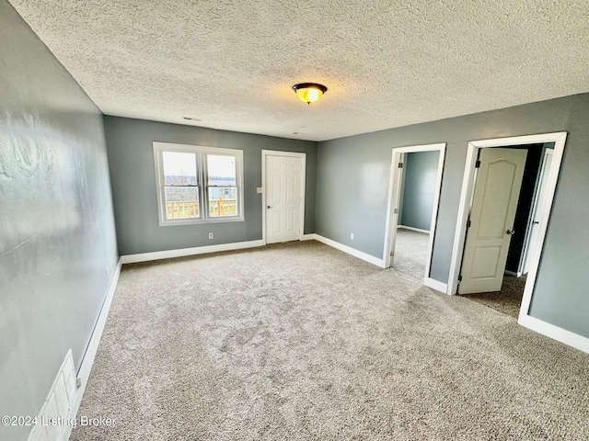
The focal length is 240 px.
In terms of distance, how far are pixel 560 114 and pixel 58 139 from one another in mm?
4324

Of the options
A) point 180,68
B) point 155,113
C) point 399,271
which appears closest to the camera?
point 180,68

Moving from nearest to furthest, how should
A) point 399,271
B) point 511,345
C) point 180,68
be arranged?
point 180,68, point 511,345, point 399,271

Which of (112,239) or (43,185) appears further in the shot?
(112,239)

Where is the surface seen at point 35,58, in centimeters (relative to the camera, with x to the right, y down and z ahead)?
(-160, -100, 147)

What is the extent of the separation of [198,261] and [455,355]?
3.90 meters

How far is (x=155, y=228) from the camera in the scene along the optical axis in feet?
13.9

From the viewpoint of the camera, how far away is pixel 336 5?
3.91 feet

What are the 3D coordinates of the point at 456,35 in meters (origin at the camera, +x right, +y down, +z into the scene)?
(0.94, -1.08, 1.39)

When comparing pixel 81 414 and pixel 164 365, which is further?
pixel 164 365

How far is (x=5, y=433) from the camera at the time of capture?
0.90 metres

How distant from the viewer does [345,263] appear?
444 cm

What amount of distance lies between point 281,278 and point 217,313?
3.91 ft

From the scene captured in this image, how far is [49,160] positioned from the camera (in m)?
1.52

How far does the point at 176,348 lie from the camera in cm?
215

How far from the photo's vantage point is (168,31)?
4.70 feet

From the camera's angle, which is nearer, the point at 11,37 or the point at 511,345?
the point at 11,37

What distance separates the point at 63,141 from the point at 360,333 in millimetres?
3038

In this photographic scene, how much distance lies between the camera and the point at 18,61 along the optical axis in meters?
1.28

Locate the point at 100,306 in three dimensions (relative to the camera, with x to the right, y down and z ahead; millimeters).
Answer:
(-2036, 904, 2500)

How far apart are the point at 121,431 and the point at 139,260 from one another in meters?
3.28

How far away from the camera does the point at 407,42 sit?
149cm

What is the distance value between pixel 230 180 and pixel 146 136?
1554 mm
